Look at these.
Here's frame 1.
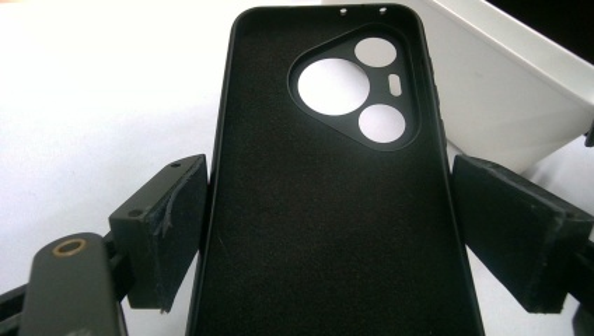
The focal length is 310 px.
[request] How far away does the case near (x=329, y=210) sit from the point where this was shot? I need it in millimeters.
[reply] Around 88 mm
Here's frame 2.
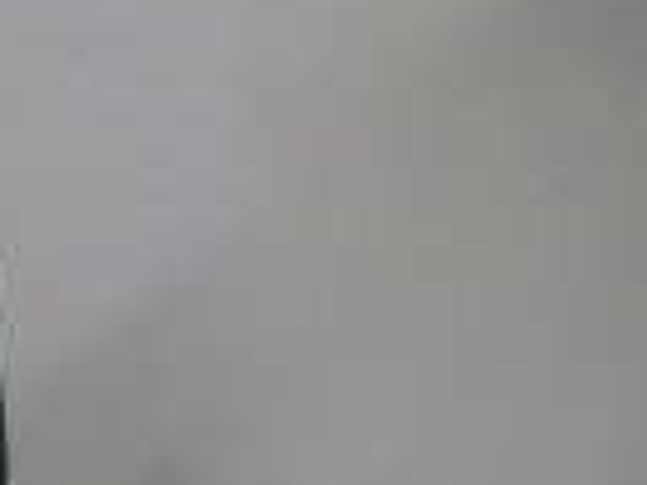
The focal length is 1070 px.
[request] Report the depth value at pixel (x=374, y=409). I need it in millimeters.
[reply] Around 182 mm
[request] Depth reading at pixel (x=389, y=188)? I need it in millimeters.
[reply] Around 211 mm
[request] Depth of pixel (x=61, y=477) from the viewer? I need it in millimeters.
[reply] Around 155 mm
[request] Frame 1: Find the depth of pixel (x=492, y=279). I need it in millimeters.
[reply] Around 212 mm
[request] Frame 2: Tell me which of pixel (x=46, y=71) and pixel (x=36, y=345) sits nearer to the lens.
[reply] Pixel (x=36, y=345)
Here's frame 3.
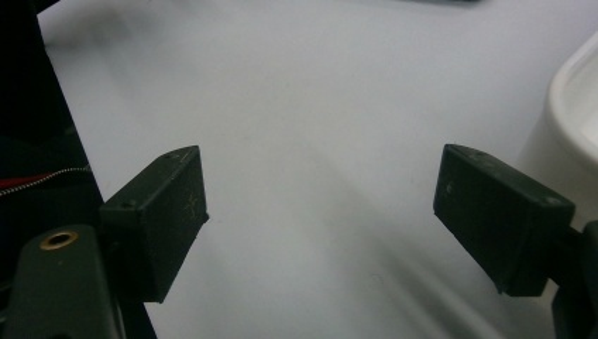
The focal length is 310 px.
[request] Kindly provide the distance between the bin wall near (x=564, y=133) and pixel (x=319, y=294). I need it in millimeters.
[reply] Around 112 mm
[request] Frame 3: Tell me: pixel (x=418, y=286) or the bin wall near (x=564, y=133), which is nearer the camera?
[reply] The bin wall near (x=564, y=133)
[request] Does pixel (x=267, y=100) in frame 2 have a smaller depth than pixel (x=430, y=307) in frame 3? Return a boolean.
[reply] False
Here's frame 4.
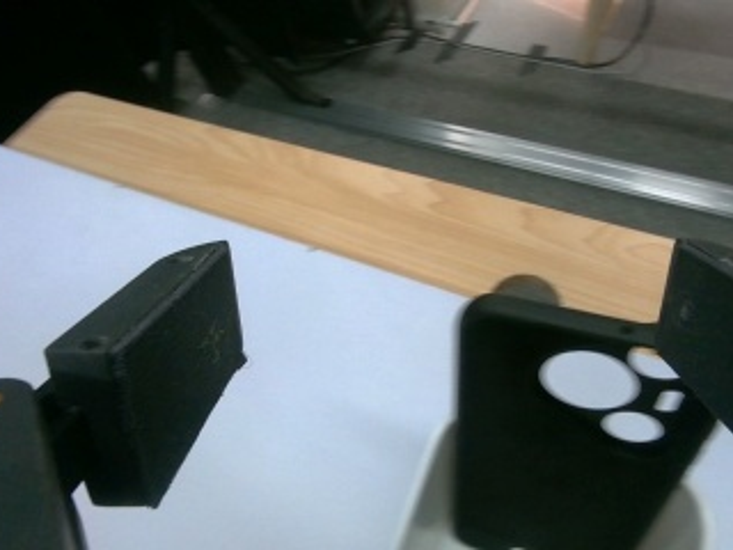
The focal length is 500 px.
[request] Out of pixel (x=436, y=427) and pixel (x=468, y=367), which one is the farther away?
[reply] Pixel (x=436, y=427)
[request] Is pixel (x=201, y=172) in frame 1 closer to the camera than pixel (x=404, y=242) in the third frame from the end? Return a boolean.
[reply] True
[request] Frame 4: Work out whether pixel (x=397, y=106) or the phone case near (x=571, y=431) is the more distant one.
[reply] Pixel (x=397, y=106)
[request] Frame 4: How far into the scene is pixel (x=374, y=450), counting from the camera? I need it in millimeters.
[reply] Around 282 mm
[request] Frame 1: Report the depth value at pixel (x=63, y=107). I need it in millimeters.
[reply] Around 196 mm
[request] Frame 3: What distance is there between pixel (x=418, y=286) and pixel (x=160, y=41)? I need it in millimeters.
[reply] Around 321 mm
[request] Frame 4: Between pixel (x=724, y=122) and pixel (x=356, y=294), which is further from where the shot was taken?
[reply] Pixel (x=724, y=122)
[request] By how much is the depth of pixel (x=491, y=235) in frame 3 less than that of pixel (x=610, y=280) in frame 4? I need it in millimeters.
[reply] 248 mm
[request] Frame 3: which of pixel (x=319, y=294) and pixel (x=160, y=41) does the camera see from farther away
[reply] Pixel (x=160, y=41)
